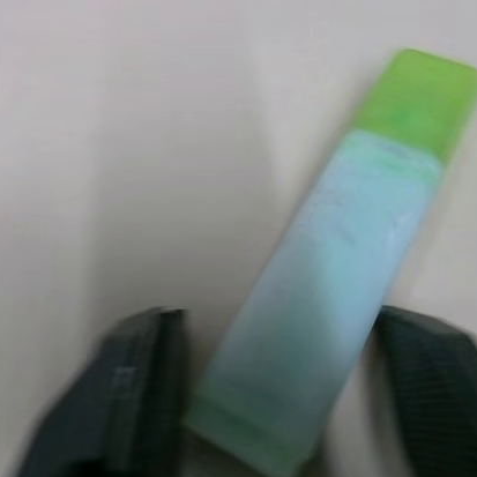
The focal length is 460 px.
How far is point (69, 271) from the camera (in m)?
0.109
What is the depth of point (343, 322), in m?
0.084
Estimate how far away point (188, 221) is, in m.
0.112
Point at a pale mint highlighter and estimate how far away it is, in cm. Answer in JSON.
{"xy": [282, 364], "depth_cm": 8.1}
